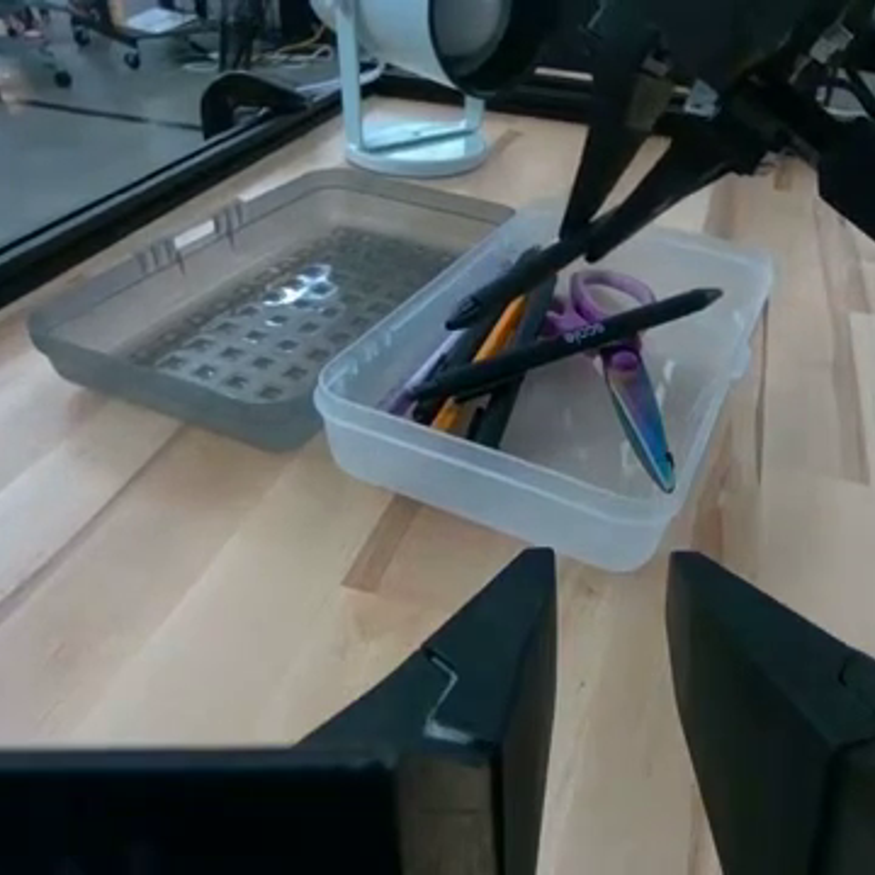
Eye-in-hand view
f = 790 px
With the gripper at the image centre, which of its sides is more likely to bump the purple-handled scissors, left or right? right
For a narrow frame that holds only half the photo, left or right, which half should go in so the purple-handled scissors is excluded? left
